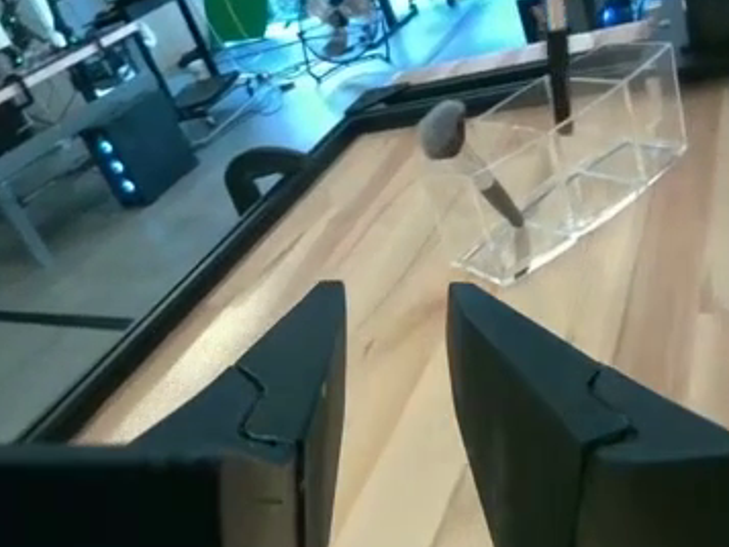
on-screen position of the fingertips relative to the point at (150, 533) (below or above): above
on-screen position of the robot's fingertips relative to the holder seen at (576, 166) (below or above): below
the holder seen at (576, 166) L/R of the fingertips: right
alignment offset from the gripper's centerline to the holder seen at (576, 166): right by 14.7 centimeters, down by 7.4 centimeters
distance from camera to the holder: 44.2 centimeters
